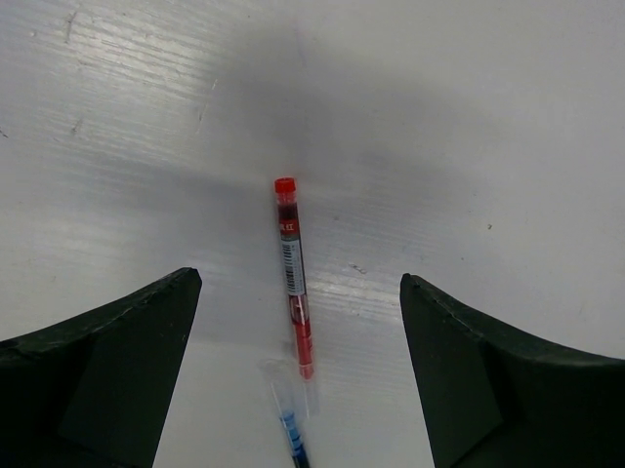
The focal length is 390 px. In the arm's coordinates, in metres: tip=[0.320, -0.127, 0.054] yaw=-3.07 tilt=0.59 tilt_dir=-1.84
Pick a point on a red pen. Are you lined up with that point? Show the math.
Red pen: at (285, 185)
Where the gripper would land: (283, 249)
Gap right in the image ~ 0.002 m
Gap up in the image ~ 0.030 m
Image right, in the arm's axes = (cos(yaw), sin(yaw)) = (cos(-3.07), sin(-3.07)) = (-0.997, -0.072)
Image up, in the arm's axes = (-sin(yaw), cos(yaw)) = (0.072, -0.997)
Move = gap right * image right + gap up * image up = 0.002 * (-0.997, -0.072) + 0.030 * (0.072, -0.997) = (0.000, -0.030) m
New position = tip + move = (0.320, -0.127) + (0.000, -0.030) = (0.320, -0.157) m
Distance to move = sqrt(0.000**2 + (-0.030)**2) = 0.030 m
Lined up (within 0.02 m)? 0.030 >= 0.02, so no
